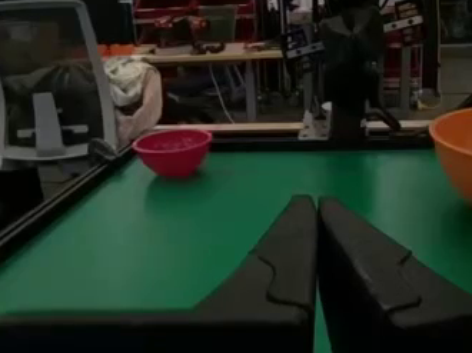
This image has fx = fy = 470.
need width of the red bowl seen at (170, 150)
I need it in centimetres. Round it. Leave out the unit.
10
